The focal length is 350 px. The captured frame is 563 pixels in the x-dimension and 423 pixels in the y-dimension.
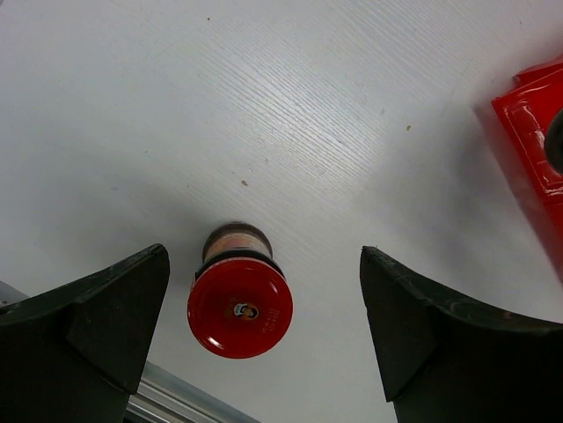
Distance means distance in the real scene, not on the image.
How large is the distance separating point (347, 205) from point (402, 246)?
3.03 inches

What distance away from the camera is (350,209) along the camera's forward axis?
0.351m

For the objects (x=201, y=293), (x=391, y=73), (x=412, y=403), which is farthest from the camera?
(x=391, y=73)

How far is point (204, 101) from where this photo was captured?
0.317 meters

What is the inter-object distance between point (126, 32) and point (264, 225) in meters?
0.213

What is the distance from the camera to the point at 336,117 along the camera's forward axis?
334 mm

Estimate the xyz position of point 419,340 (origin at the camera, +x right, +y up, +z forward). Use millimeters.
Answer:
(37, -32, 87)

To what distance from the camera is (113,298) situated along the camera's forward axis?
0.101 meters

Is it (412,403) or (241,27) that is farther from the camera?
(241,27)

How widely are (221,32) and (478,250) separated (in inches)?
13.65

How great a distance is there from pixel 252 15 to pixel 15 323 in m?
0.317

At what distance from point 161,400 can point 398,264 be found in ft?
1.178

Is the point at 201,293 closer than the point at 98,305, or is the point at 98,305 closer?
the point at 98,305

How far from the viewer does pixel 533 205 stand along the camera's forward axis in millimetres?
376

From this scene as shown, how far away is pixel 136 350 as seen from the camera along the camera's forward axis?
11.7 cm

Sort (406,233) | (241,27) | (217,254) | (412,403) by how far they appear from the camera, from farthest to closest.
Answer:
(406,233)
(241,27)
(217,254)
(412,403)

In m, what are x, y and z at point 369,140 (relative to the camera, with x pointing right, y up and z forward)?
(0.093, 0.073, 0.341)

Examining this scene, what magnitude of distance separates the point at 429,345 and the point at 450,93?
0.334m

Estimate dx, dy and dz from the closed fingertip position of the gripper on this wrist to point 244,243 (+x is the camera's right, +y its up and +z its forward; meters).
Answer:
(-0.017, -0.005, 0.112)

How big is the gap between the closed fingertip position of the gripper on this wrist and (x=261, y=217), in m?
0.193

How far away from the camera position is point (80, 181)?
316 mm

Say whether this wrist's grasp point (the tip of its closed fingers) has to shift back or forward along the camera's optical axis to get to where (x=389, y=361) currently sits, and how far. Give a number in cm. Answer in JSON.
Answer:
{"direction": "back", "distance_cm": 3.9}

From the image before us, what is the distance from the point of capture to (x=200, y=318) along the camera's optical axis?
21.1 centimetres

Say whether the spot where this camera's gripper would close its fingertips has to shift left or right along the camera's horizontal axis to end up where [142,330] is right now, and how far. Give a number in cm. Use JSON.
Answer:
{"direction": "left", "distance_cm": 4.2}

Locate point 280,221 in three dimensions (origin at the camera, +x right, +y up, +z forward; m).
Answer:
(0.005, -0.007, 0.345)

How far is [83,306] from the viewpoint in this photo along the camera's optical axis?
0.085 meters

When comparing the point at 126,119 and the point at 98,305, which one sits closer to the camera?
the point at 98,305
